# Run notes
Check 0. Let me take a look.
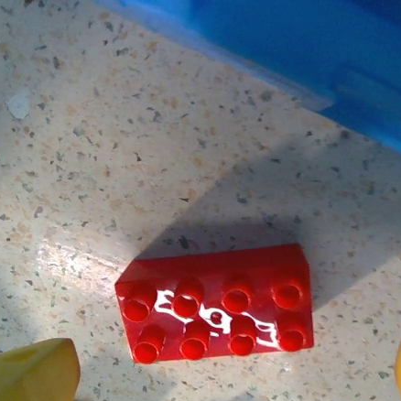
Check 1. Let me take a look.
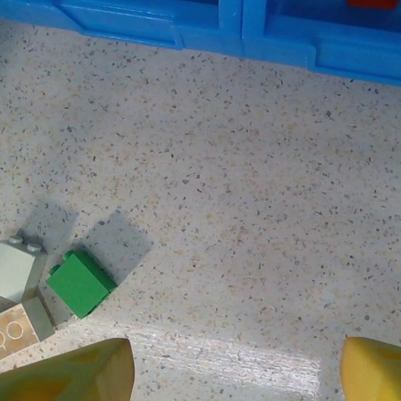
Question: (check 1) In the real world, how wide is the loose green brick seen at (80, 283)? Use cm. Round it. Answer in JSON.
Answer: {"value_cm": 4}

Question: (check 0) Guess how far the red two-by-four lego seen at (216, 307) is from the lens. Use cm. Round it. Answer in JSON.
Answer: {"value_cm": 12}

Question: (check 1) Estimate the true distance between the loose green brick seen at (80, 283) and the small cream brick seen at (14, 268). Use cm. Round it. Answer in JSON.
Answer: {"value_cm": 5}

